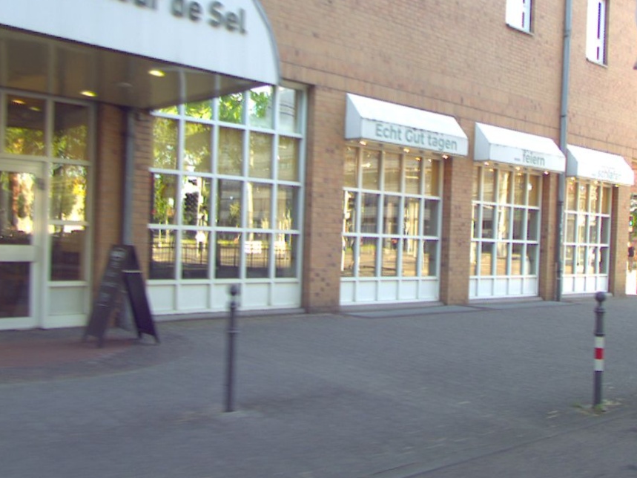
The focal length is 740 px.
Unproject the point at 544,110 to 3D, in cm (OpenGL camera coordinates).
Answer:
(526, 288, -1743)

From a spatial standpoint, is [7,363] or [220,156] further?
[220,156]

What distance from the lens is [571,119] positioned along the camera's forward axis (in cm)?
1856

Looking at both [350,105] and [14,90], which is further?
[350,105]

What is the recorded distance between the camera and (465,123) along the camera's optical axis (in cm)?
1538

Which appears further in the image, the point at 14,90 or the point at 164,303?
the point at 164,303

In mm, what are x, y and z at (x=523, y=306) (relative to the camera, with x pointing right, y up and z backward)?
(4136, -1314, -14986)

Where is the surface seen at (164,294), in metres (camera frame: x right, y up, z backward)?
(-2.27, -0.78, -10.80)

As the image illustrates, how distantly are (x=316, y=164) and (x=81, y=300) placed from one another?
4.58 m

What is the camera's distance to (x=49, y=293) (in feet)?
31.6

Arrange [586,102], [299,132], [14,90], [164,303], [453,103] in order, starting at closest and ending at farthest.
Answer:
[14,90]
[164,303]
[299,132]
[453,103]
[586,102]

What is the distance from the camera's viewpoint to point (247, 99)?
38.5ft

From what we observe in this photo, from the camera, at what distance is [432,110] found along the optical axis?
47.8 ft

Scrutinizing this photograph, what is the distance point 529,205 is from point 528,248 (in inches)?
38.9

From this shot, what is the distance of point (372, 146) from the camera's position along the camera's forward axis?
13.8 metres

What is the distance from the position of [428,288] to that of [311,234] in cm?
366

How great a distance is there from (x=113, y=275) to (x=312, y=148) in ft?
16.1

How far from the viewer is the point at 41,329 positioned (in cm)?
936

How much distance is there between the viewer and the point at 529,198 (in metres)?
17.5

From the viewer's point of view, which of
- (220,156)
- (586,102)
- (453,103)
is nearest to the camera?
(220,156)

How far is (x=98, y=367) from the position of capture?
707 centimetres

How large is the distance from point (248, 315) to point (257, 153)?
8.36ft

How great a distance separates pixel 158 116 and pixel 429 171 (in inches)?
250
